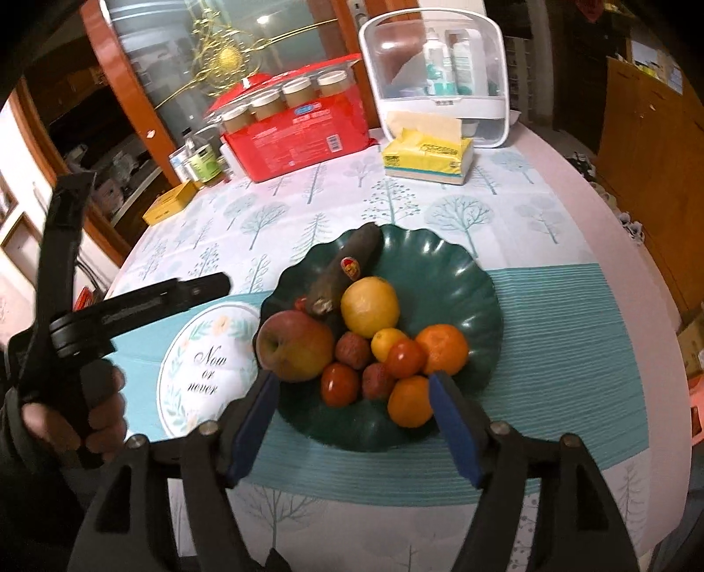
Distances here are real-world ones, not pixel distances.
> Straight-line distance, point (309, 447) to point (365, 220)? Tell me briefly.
Straight line: 29.5 cm.
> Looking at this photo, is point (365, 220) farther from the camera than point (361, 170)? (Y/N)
N
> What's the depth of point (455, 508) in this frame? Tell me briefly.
15.5 cm or so.
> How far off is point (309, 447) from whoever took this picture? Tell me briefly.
About 21.5 cm from the camera.
